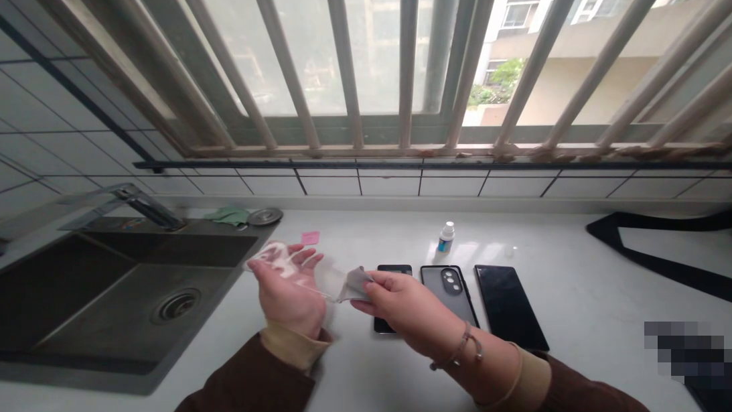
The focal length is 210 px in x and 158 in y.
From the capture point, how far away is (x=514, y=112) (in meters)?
0.368

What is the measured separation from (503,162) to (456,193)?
0.449ft

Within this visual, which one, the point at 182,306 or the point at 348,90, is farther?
the point at 182,306

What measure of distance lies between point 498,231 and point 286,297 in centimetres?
45.6

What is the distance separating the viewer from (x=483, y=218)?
1.645ft

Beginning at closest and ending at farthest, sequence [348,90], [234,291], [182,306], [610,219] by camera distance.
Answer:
[348,90]
[234,291]
[610,219]
[182,306]

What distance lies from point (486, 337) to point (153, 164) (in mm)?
789

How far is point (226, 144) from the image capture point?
50.9 centimetres

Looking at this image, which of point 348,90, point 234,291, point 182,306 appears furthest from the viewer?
point 182,306

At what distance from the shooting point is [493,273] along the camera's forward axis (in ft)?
1.279

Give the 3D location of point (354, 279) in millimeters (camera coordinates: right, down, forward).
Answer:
(-15, 149, 333)

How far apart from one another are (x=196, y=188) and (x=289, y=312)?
577 mm

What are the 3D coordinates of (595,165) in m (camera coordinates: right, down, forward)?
(0.487, -0.113, 0.414)

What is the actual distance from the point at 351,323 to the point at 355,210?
33.1cm

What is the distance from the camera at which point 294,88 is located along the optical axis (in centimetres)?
39.3

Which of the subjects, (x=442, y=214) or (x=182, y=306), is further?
(x=182, y=306)

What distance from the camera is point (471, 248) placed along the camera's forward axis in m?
0.445

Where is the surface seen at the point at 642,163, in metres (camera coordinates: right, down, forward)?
(0.575, -0.116, 0.399)

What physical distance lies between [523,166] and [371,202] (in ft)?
1.205

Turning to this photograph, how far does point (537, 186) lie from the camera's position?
0.499 meters

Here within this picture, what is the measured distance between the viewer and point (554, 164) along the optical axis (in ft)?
1.401

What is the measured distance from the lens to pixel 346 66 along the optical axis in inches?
13.54
